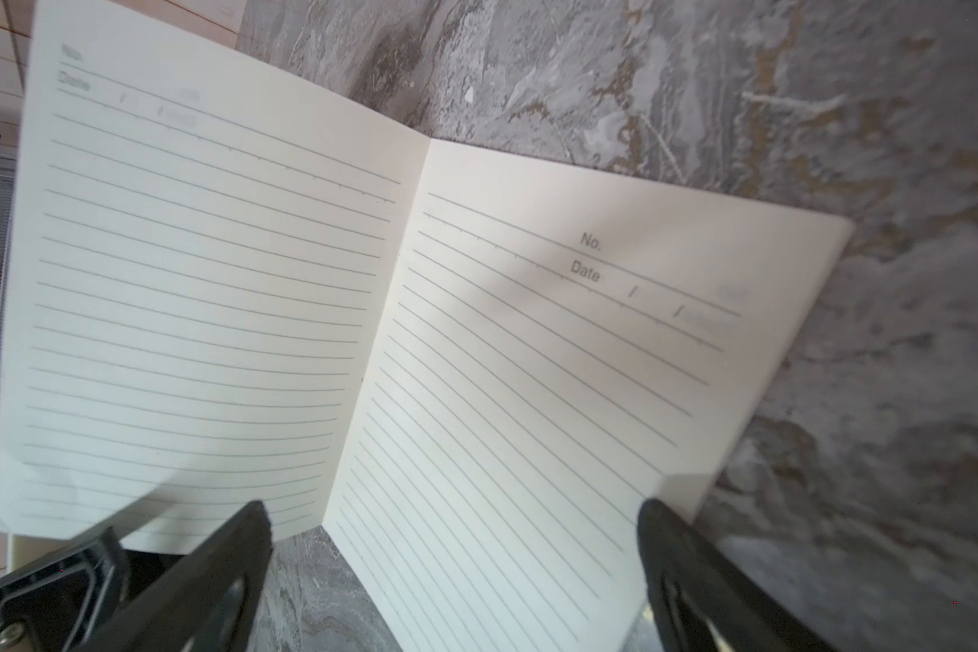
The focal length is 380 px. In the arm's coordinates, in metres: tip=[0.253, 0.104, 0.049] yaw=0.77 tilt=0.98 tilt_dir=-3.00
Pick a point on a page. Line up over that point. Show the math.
Page: at (553, 383)
Where the gripper would land: (556, 483)
Error right in the picture ≈ -0.001 m
Error up in the picture ≈ 0.029 m
Picture right, in the arm's axes = (cos(yaw), sin(yaw)) = (cos(0.77), sin(0.77)) = (0.718, 0.696)
Picture up, in the arm's axes = (-sin(yaw), cos(yaw)) = (-0.696, 0.718)
Move = error right × picture right + error up × picture up = -0.001 × (0.718, 0.696) + 0.029 × (-0.696, 0.718) = (-0.021, 0.020) m
Target = tip + move = (0.253, 0.104) + (-0.021, 0.020) = (0.232, 0.124) m
Distance to move = √((-0.021)² + 0.020²) = 0.029 m
Lined up before the move (within 0.02 m)? 0.029 ≥ 0.02, so no
